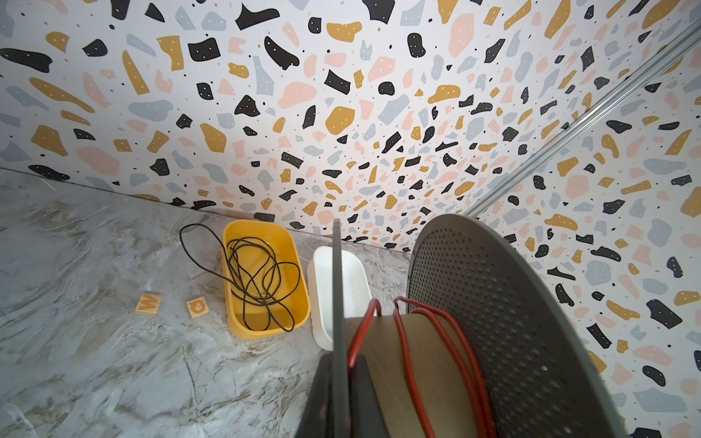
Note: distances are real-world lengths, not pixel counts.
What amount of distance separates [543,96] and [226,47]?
71.3 centimetres

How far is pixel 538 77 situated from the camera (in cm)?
56.4

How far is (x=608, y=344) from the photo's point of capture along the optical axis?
2.022ft

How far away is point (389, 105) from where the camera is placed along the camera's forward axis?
52.3cm

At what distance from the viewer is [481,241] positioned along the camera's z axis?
4.04 inches

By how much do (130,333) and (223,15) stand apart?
1.546 feet

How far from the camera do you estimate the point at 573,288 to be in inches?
26.88

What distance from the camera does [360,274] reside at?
69.6 cm

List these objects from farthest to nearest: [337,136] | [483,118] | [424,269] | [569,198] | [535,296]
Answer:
[569,198] → [483,118] → [337,136] → [424,269] → [535,296]

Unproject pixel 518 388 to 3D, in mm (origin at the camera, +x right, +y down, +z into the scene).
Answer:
(58, 49, 82)

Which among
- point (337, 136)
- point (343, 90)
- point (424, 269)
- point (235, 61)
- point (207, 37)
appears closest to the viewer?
point (424, 269)

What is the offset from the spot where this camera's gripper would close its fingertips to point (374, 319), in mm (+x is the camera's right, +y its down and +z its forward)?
(14, -13, 21)

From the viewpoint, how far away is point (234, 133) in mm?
485

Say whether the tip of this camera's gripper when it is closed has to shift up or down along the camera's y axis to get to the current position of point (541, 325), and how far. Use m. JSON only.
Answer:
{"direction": "up", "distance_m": 0.024}

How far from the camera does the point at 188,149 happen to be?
48.5 cm

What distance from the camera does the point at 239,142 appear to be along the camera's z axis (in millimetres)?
500

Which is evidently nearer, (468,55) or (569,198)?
(468,55)

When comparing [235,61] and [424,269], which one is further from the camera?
[235,61]

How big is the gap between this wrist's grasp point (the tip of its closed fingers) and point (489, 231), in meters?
0.077

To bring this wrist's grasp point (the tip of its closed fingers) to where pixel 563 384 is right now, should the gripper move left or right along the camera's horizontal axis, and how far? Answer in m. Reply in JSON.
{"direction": "right", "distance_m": 0.061}

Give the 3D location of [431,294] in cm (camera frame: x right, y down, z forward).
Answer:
(5.1, 3.6, 14.8)

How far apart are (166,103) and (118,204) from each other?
0.730ft

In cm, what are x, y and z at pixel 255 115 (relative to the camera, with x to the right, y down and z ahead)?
(-17.3, -20.5, 46.8)

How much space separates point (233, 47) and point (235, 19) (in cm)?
3.5

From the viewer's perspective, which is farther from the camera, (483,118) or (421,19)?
(483,118)

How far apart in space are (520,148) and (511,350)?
0.836m

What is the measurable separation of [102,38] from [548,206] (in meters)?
1.048
